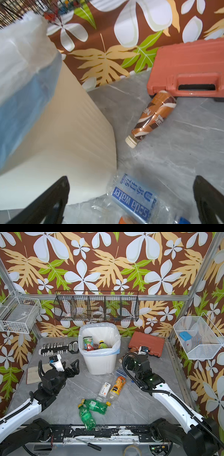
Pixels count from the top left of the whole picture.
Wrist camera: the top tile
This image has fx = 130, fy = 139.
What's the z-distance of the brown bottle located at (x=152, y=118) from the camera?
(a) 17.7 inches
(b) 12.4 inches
b
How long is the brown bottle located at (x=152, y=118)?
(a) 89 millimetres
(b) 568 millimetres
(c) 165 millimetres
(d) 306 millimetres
c
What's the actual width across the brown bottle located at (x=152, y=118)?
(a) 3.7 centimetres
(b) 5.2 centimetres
b
